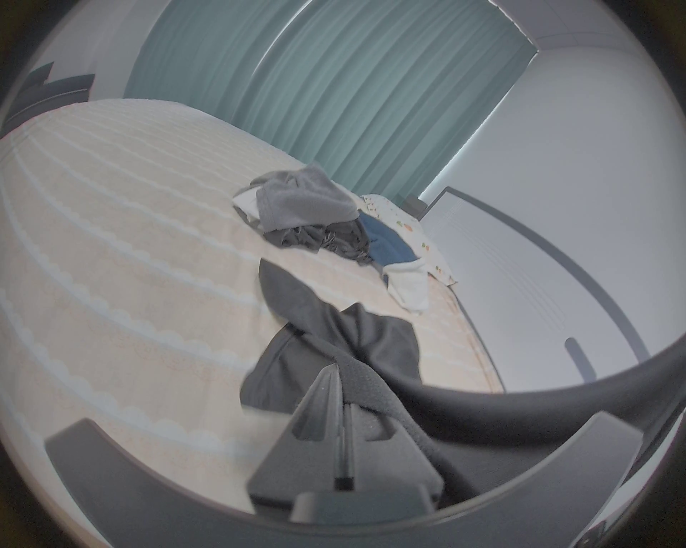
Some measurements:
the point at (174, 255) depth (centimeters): 17.8
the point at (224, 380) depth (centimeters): 13.4
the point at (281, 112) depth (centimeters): 109.4
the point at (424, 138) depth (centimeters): 121.9
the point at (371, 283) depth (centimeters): 42.2
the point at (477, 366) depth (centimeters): 46.1
